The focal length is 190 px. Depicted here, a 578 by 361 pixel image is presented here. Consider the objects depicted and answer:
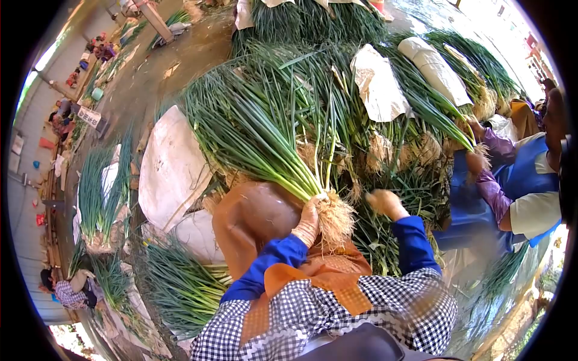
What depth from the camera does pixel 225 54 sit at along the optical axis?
3.888 feet

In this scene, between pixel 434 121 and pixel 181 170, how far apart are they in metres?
1.308

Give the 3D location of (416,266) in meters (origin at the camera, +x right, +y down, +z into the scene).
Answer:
(0.316, 0.212, 0.353)

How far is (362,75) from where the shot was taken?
692 mm

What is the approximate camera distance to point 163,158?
79.4 centimetres

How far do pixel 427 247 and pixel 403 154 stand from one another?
0.502m

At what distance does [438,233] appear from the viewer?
26.59 inches

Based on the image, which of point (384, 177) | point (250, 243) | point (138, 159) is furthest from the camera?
point (138, 159)

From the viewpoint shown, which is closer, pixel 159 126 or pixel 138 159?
pixel 159 126

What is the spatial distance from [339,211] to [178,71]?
186.3 cm

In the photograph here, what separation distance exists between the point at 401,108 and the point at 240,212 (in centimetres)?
79.8

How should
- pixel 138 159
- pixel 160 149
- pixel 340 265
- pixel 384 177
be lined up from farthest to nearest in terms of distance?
pixel 138 159 → pixel 160 149 → pixel 384 177 → pixel 340 265

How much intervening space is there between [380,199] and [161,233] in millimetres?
1182

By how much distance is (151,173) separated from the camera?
2.759ft

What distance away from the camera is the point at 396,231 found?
0.449 m

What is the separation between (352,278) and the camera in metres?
0.303

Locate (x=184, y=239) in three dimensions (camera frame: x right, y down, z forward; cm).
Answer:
(-61.4, 32.2, 89.6)

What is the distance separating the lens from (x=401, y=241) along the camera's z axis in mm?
426

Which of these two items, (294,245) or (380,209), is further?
(380,209)

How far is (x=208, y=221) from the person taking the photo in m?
0.835

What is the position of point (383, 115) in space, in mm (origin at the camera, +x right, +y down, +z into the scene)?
(388, -285, 674)

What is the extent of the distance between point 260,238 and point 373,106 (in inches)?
25.86

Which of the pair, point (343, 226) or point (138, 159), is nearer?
point (343, 226)
